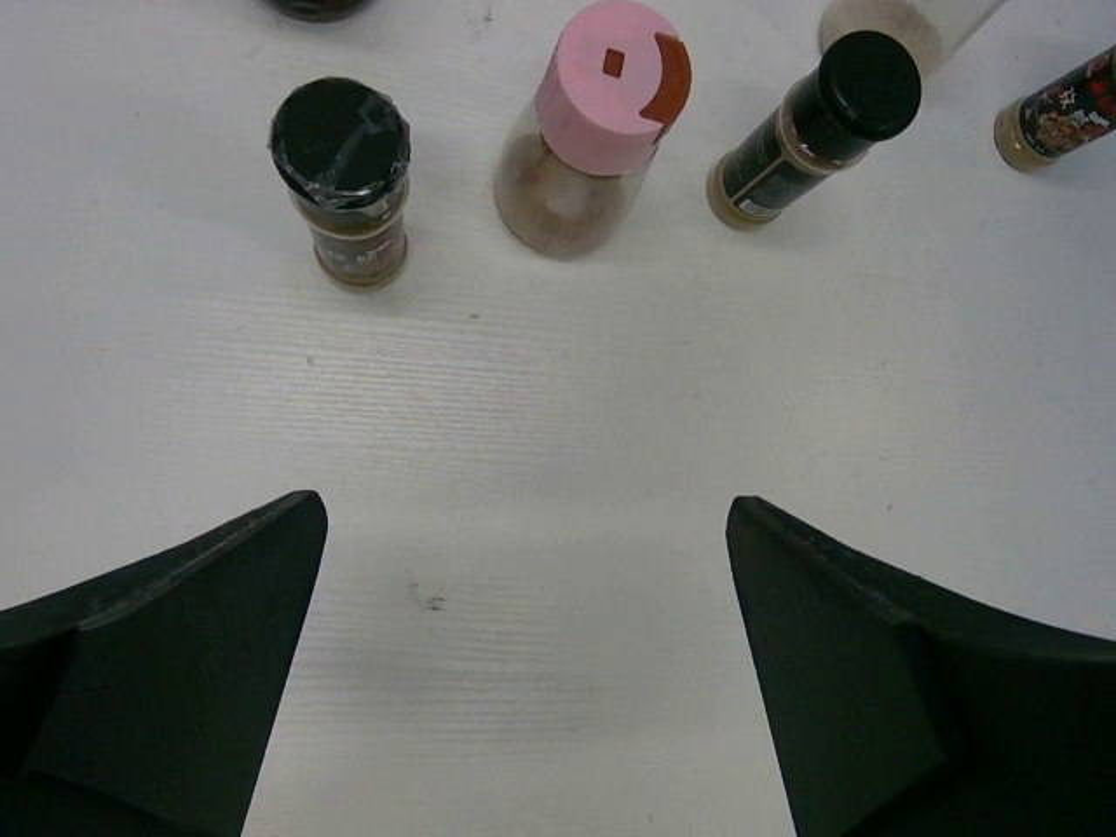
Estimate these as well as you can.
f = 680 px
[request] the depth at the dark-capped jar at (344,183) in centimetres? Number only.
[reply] 20.0
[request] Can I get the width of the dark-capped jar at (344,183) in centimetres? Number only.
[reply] 3.7
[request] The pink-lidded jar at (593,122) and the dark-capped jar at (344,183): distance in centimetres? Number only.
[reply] 8.0
